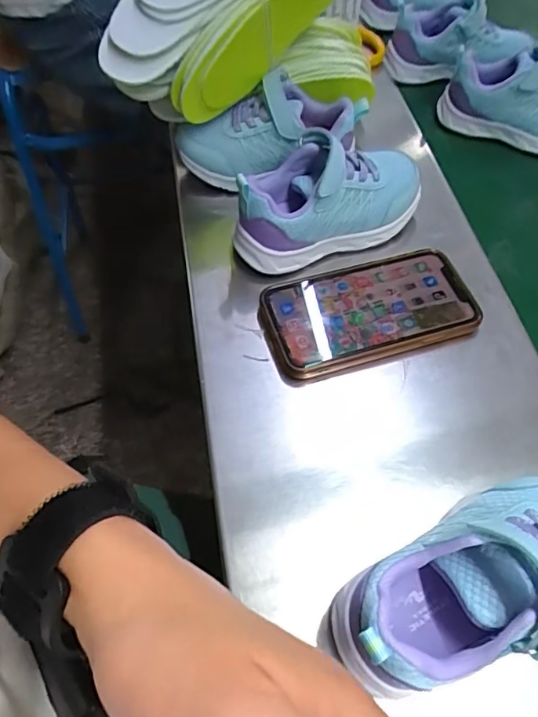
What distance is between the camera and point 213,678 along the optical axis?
130 mm

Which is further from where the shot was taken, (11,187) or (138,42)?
(11,187)

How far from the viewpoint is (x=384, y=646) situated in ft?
0.694

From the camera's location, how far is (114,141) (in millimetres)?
938

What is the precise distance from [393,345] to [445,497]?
0.353 feet

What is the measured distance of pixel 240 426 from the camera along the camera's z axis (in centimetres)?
33.7

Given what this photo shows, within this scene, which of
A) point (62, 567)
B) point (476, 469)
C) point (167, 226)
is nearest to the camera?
point (62, 567)

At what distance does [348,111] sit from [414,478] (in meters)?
0.294

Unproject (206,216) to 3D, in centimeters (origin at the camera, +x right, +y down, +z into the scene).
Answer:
(-6.0, -13.5, 49.4)

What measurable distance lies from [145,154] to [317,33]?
1.941ft

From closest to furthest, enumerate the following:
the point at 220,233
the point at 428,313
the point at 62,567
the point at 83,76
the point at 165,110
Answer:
the point at 62,567, the point at 428,313, the point at 165,110, the point at 220,233, the point at 83,76

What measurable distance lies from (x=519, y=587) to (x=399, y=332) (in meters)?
0.179

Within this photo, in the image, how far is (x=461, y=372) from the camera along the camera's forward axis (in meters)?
0.367

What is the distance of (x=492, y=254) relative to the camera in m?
0.455

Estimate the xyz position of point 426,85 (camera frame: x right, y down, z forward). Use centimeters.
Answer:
(18.0, -31.3, 59.2)

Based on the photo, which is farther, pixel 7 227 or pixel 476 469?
pixel 7 227

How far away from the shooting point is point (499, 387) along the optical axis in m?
0.361

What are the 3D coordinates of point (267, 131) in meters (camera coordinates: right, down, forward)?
(-0.002, -0.188, 0.428)

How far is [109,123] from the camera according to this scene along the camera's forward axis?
0.861 m

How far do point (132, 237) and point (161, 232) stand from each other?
0.369 ft

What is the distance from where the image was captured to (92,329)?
1244mm

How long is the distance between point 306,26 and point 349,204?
177mm

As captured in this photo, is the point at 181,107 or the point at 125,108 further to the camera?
the point at 125,108
